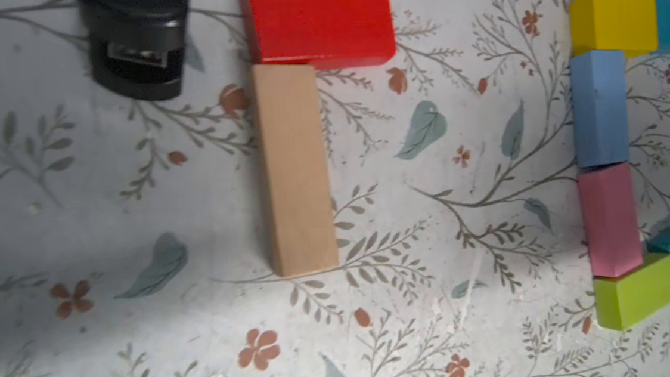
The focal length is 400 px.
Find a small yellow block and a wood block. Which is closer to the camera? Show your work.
Small yellow block: at (611, 19), depth: about 22.9 cm
Wood block: at (305, 248), depth: about 15.6 cm
Comparison: 15.6 < 22.9
Closer: wood block
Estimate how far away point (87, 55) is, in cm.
13.6
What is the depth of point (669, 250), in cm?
26.1
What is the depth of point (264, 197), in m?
0.155
